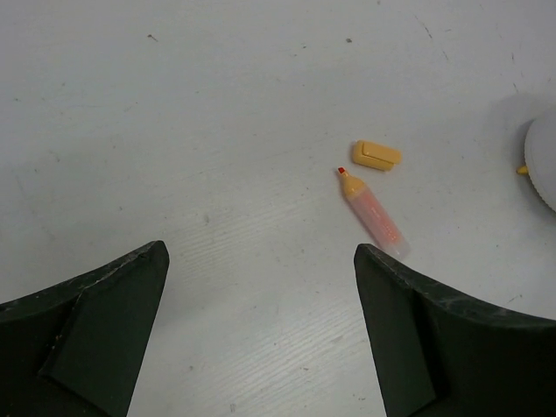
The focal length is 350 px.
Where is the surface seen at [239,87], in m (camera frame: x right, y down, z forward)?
(-0.037, -0.116, 0.329)

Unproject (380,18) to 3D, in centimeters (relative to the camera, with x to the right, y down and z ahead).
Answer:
(11.8, -21.9, 39.7)

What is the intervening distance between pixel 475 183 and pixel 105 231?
374 millimetres

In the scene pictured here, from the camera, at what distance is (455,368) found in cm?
6.9

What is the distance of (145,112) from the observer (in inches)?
11.75

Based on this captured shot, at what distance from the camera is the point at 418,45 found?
404 millimetres

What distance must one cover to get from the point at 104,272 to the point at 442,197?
0.346 m

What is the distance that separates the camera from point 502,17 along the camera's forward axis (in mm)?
457

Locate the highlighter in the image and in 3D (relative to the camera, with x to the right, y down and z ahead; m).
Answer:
(375,213), at (0.091, 0.005, 0.324)

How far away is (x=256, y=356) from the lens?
278mm

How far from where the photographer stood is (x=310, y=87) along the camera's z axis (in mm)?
350

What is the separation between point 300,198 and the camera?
320 millimetres

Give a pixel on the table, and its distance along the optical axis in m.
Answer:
(217, 130), 0.313 m

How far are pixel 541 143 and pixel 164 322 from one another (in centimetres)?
41.5

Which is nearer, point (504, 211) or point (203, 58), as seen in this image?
point (203, 58)

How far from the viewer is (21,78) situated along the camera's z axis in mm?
277

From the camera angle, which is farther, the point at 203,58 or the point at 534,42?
the point at 534,42

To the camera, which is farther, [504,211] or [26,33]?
[504,211]

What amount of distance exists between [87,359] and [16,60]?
0.302 meters
